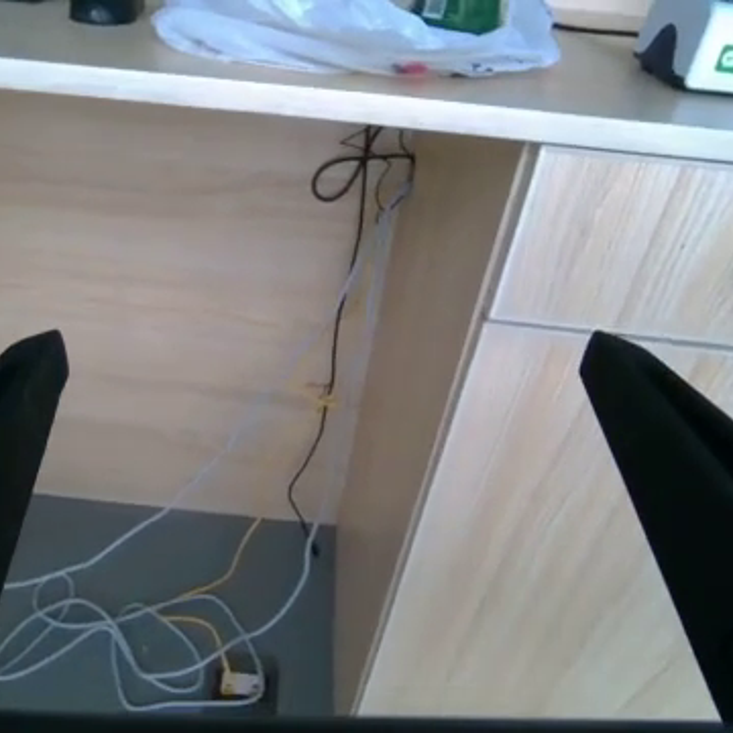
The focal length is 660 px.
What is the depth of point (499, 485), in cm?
61.6
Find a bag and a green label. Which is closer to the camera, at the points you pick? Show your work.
Bag: pixel (324, 37), depth ~ 42.9 cm
Green label: pixel (731, 60), depth ~ 47.6 cm
Compare the depths: 42.9 < 47.6
Answer: bag
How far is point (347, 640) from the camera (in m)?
1.05
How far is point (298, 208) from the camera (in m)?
1.01
